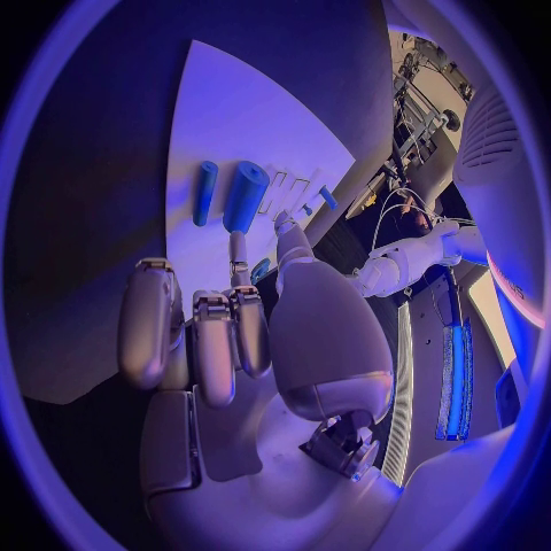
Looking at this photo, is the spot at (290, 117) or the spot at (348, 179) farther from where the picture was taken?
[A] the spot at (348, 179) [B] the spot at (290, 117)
[A] the spot at (348, 179)
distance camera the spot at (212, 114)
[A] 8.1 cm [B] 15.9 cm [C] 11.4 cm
[A] 8.1 cm
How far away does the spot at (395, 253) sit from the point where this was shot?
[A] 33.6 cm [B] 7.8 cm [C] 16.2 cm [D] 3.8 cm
[A] 33.6 cm
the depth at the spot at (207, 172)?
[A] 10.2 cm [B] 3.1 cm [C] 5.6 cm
[A] 10.2 cm
